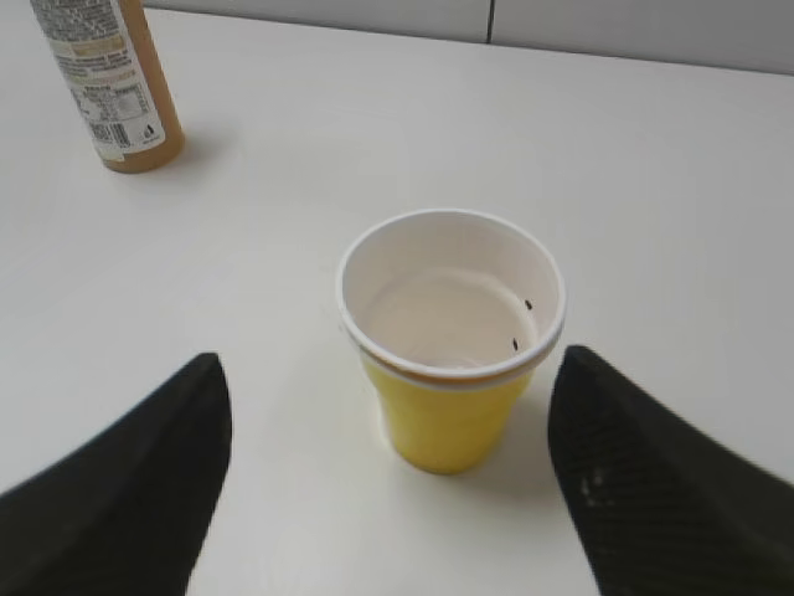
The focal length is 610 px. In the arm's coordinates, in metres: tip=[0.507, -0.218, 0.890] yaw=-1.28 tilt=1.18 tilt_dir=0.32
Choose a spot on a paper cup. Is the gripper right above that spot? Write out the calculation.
Paper cup: pixel (450, 297)
Going straight down, the gripper lands at: (418, 588)
Offset right in the image ≈ 0.018 m
Offset up in the image ≈ 0.085 m
Image right, in the arm's axes = (cos(yaw), sin(yaw)) = (cos(-1.28), sin(-1.28)) = (0.287, -0.958)
Image up, in the arm's axes = (-sin(yaw), cos(yaw)) = (0.958, 0.287)
Move = offset right * image right + offset up * image up = 0.018 * (0.287, -0.958) + 0.085 * (0.958, 0.287) = (0.087, 0.007) m
Target = tip + move = (0.507, -0.218) + (0.087, 0.007) = (0.594, -0.211) m
Distance to move = sqrt(0.087^2 + 0.007^2) = 0.087 m
Lined up (within 0.02 m)? 0.087 >= 0.02, so no
